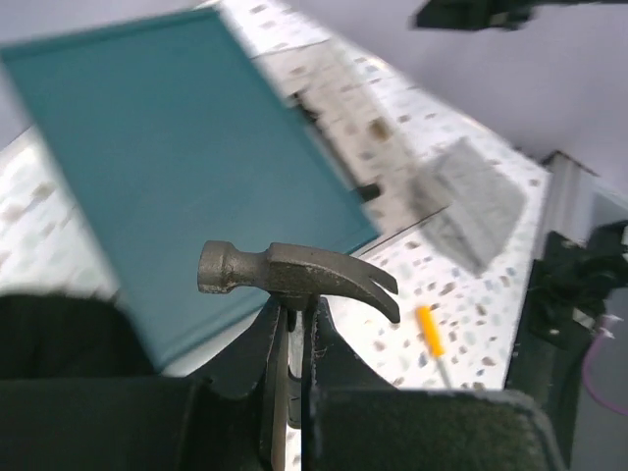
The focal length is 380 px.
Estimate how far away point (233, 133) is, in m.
0.379
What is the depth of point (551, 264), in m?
0.627
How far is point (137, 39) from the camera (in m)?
0.388
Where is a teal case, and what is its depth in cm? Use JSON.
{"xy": [178, 147], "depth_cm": 35.6}
